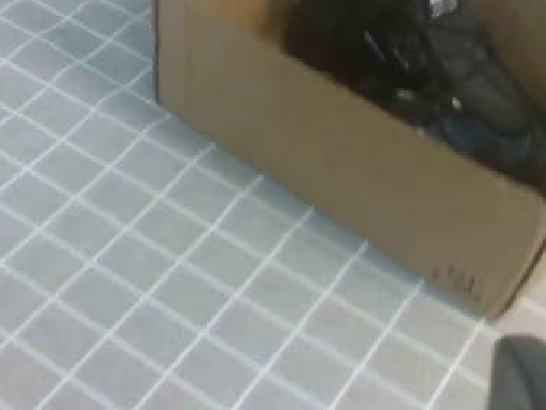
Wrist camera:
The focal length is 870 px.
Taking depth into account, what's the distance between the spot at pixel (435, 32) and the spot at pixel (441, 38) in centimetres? Approx. 0.6 cm.
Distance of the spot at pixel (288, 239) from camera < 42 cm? No.
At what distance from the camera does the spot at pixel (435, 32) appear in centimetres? Approx. 67.0 cm.
